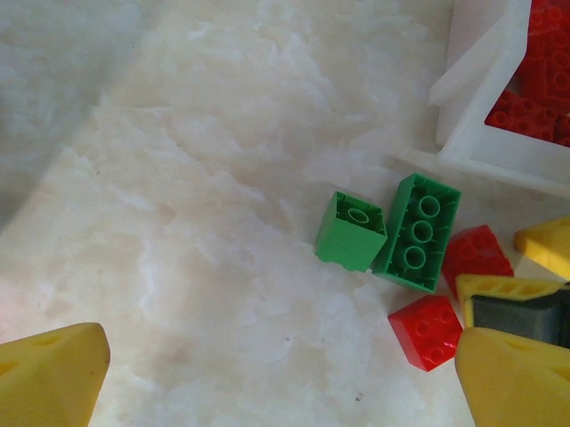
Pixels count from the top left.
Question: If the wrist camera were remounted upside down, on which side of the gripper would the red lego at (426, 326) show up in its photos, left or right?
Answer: left

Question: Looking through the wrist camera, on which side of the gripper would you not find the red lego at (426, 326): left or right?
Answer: left

